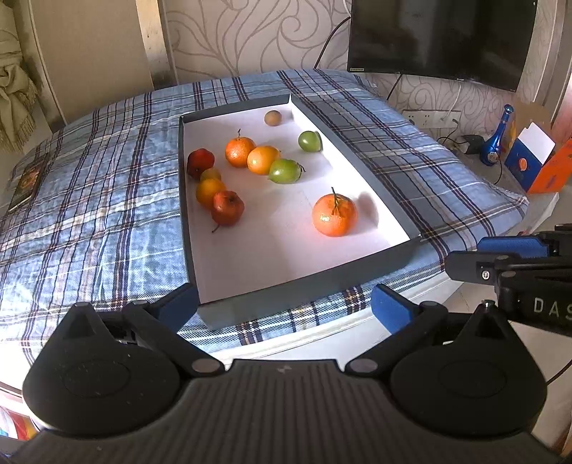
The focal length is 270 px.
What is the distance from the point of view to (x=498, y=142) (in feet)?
2.83

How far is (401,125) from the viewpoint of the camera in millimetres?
396

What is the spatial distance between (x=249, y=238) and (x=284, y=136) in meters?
0.18

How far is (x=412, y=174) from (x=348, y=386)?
30.5cm

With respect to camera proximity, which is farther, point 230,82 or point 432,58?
point 432,58

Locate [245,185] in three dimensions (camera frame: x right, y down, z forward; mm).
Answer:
(-44, -42, 289)

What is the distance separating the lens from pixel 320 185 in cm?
28.6

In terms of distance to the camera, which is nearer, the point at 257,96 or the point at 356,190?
the point at 356,190

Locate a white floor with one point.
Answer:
(250, 271)

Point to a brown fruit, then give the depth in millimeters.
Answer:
(272, 118), 373 millimeters

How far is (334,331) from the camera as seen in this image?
0.677 feet

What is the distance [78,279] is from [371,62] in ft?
2.58

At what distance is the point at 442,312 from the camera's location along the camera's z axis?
0.269 ft

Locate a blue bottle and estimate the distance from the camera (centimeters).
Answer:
(497, 143), 86.7 centimeters

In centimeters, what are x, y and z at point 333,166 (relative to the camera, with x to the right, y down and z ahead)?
(5.6, -6.7, 30.5)

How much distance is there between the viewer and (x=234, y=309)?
168 mm

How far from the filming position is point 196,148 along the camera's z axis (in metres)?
0.34

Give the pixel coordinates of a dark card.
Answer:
(27, 182)

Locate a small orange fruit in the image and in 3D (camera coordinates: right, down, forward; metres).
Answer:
[209,192], at (-0.072, -0.031, 0.246)

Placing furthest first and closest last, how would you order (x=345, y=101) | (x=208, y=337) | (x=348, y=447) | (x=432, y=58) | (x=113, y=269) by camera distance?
(x=432, y=58) > (x=345, y=101) > (x=113, y=269) > (x=208, y=337) > (x=348, y=447)

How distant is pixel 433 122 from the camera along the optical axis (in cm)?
92.0

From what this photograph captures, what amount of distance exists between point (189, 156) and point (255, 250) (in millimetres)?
144
